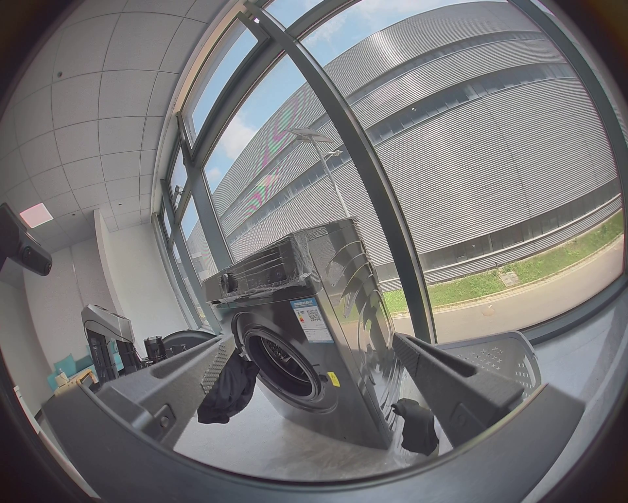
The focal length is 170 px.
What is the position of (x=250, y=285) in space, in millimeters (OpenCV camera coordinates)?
(-129, 71, 332)

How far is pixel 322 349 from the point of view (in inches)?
11.60

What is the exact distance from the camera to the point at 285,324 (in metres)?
0.323

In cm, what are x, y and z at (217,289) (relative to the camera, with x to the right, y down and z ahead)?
(-27.1, 11.2, 43.6)

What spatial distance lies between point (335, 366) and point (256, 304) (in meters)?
0.210

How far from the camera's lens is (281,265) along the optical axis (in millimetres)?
265

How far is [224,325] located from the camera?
1.693 feet

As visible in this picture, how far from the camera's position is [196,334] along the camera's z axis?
508 mm

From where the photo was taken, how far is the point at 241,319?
1.415 feet

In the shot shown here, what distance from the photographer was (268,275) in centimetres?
29.0

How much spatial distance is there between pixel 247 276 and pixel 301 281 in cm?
14.4

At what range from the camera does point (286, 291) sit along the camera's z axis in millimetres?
288

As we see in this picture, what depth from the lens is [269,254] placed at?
0.282m

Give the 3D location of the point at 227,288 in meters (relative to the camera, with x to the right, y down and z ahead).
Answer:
(-0.219, 0.096, 0.399)
